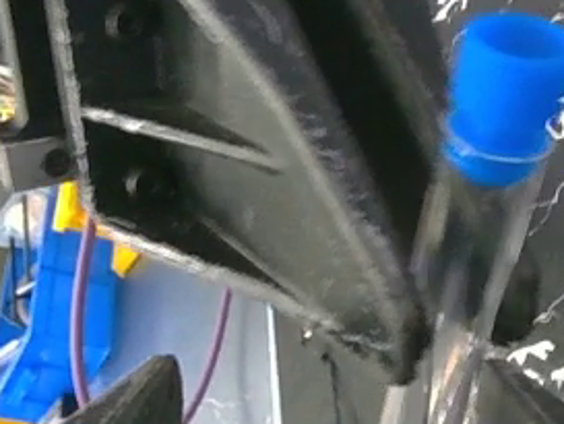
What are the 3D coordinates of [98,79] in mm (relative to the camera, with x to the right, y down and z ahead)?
(-32, -23, 148)

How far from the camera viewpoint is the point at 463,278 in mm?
102

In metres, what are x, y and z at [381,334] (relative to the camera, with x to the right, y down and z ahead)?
(0.013, 0.016, 0.108)

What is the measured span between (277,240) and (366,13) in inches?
1.48

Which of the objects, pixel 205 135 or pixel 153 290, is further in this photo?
pixel 153 290

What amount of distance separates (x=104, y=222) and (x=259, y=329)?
436 millimetres

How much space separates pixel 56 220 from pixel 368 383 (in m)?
0.475

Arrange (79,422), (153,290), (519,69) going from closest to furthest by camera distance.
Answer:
(519,69), (79,422), (153,290)

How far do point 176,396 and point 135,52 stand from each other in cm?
6.2

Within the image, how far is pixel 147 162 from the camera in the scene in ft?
0.516

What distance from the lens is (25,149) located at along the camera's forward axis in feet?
0.527

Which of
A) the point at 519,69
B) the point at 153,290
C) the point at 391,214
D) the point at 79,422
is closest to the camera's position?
the point at 519,69

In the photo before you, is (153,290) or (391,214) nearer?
(391,214)

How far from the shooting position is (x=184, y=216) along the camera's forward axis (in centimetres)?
15.4

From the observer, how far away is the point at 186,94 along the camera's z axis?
142mm

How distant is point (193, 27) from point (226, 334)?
1.672 ft

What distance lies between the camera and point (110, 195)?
0.156m

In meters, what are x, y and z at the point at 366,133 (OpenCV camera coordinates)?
(0.014, -0.013, 0.131)

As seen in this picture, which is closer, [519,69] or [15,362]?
[519,69]

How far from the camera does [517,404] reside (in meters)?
0.109

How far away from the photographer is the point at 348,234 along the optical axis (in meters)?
0.109

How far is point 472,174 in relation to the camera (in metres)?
0.092

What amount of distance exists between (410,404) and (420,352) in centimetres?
1.5
